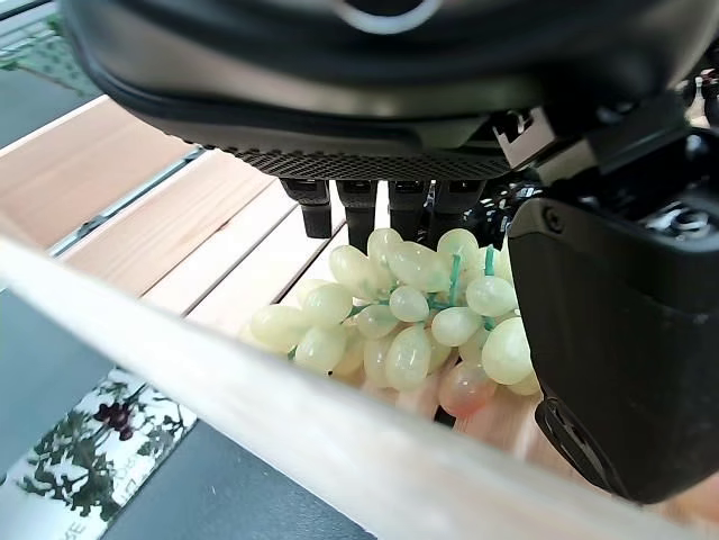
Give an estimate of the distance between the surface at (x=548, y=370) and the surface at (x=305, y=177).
79 millimetres
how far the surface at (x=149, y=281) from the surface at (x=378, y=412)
276 millimetres
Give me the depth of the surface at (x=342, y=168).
82 millimetres
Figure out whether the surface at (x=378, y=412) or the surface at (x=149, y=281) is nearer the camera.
the surface at (x=378, y=412)
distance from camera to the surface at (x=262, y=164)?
81 millimetres
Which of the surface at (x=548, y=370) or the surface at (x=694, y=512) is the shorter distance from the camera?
the surface at (x=548, y=370)
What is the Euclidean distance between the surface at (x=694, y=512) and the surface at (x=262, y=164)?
181 millimetres
